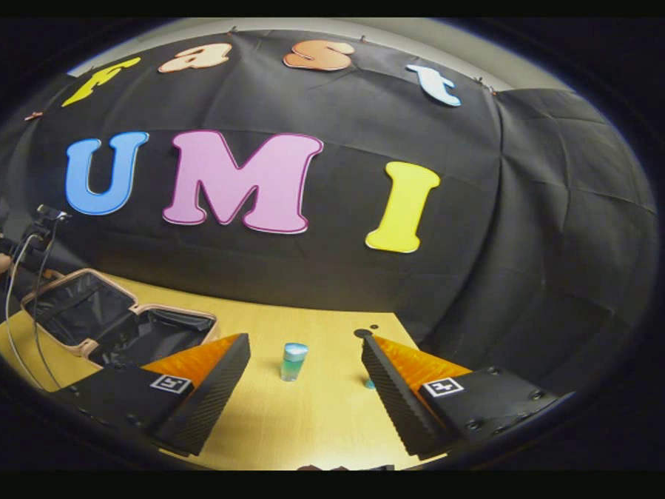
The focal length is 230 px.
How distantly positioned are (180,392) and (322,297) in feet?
1.978

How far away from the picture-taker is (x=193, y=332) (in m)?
0.422

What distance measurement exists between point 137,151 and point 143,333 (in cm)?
56.7

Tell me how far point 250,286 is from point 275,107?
0.552m

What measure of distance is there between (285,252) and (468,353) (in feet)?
2.596

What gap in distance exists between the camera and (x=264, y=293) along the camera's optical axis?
61.5 centimetres

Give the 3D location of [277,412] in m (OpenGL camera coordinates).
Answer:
(-0.087, -0.327, -0.283)

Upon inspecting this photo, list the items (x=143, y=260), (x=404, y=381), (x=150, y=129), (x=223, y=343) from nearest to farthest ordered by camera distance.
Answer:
(x=404, y=381) → (x=223, y=343) → (x=150, y=129) → (x=143, y=260)

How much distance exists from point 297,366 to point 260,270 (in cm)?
31.7

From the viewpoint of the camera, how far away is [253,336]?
0.506 metres

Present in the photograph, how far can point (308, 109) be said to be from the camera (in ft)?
1.404

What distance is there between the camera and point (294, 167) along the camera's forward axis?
0.478 metres

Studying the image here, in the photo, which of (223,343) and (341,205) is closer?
(223,343)

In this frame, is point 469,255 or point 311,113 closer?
point 311,113

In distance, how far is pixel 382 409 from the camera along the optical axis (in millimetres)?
319

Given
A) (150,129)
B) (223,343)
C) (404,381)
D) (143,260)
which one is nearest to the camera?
(404,381)

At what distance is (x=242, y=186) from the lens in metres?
0.474

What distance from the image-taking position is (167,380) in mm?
55

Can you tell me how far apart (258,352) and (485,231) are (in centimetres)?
82.5

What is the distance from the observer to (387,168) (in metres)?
0.516

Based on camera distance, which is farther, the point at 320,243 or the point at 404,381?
the point at 320,243

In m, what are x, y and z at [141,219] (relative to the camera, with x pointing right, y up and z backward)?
(-0.549, 0.114, -0.463)

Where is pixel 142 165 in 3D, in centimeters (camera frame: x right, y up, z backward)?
(-51.9, 28.9, -39.8)
